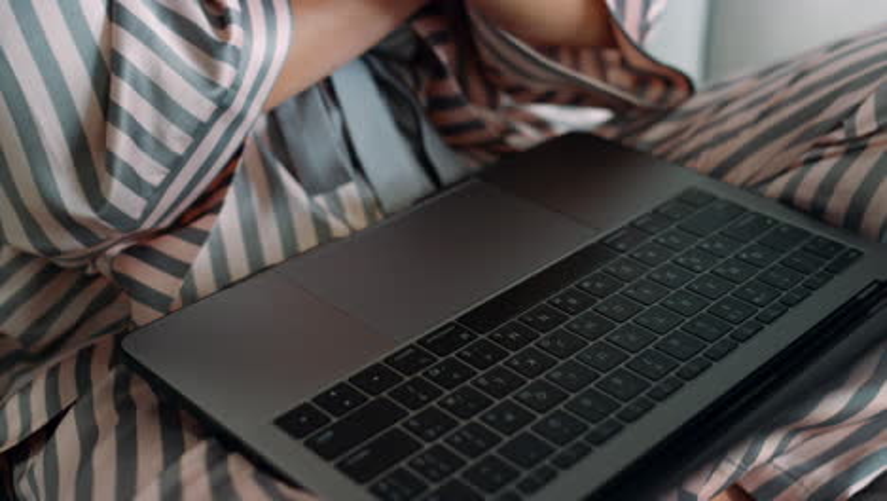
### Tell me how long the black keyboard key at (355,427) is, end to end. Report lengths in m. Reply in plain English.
The length of the black keyboard key at (355,427) is about 0.04 meters.

